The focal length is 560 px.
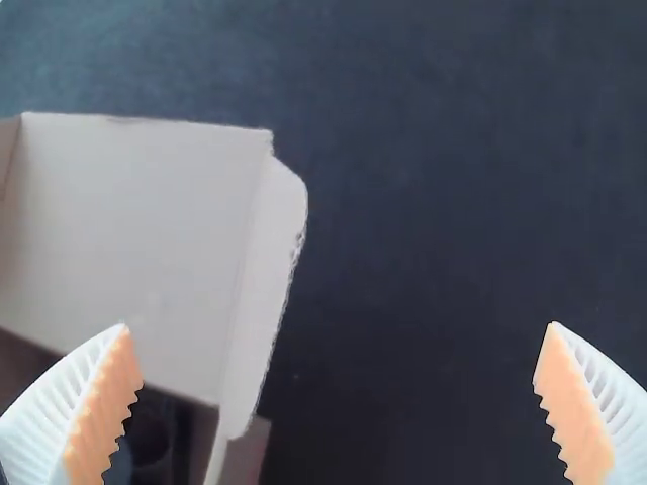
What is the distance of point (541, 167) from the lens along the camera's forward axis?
37.8 cm

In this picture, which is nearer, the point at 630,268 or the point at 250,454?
the point at 250,454

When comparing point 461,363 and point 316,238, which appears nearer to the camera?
point 461,363

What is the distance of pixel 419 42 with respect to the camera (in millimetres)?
437

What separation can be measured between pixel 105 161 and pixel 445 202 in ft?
0.735

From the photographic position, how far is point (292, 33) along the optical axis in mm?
453

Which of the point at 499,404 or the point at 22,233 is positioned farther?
the point at 499,404

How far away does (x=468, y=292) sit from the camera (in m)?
0.345

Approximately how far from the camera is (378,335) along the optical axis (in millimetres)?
340

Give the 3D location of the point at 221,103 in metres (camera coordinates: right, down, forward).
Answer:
(-0.088, -0.121, 0.426)

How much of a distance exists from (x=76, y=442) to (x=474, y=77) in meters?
0.407

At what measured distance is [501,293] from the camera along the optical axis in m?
0.343

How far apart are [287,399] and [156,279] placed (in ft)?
0.413

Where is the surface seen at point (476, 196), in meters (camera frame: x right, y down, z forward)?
(0.100, -0.040, 0.373)

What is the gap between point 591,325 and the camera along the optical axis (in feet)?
1.073

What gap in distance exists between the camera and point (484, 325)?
335mm

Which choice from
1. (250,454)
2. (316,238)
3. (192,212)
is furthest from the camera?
(316,238)

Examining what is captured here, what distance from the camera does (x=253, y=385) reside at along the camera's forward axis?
0.162 metres

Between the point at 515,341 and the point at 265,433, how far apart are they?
0.534 ft

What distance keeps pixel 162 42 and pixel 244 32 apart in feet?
0.265

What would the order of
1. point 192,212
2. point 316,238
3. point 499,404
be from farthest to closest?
1. point 316,238
2. point 499,404
3. point 192,212

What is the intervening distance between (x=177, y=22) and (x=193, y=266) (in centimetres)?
34.1

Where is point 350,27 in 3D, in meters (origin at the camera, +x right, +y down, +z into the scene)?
(0.017, -0.198, 0.450)
